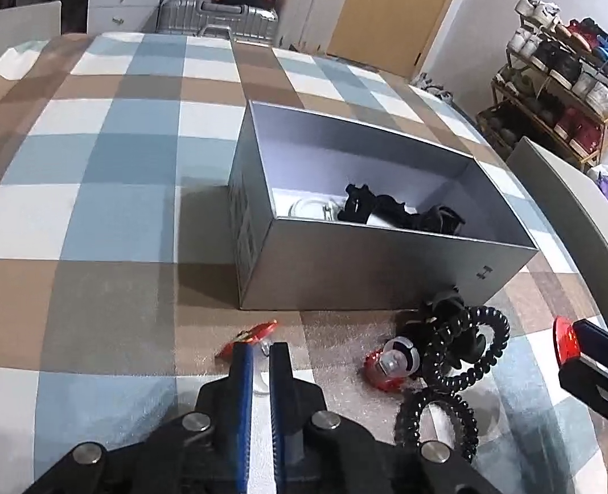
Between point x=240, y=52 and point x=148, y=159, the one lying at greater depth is point x=240, y=52.
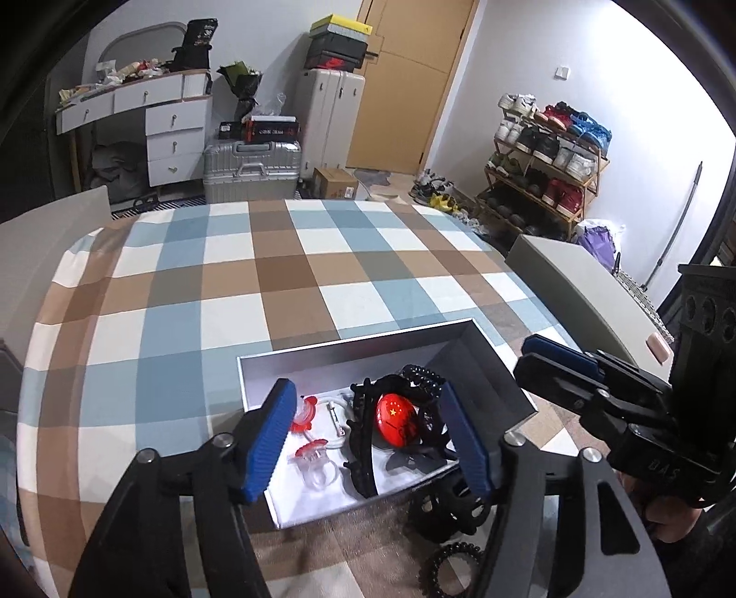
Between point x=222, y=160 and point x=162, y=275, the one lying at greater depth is point x=222, y=160.
